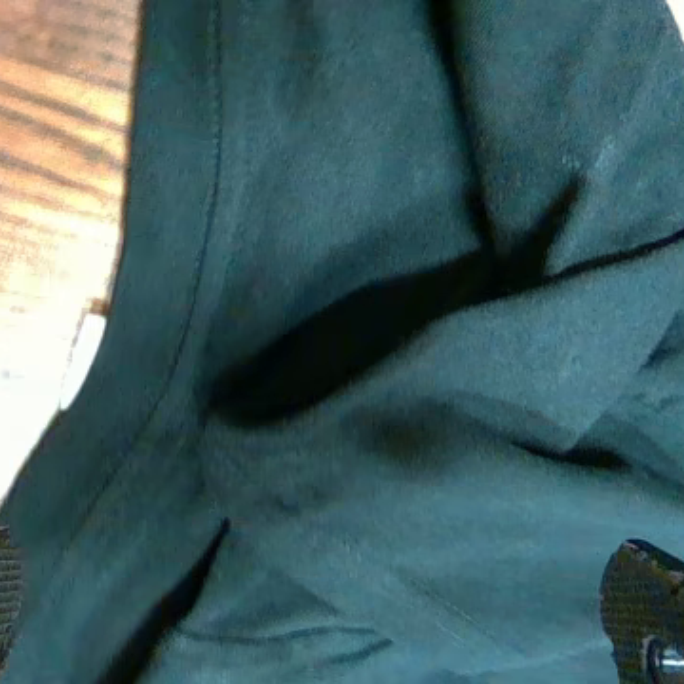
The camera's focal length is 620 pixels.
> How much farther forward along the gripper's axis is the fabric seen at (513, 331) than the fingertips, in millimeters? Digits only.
58
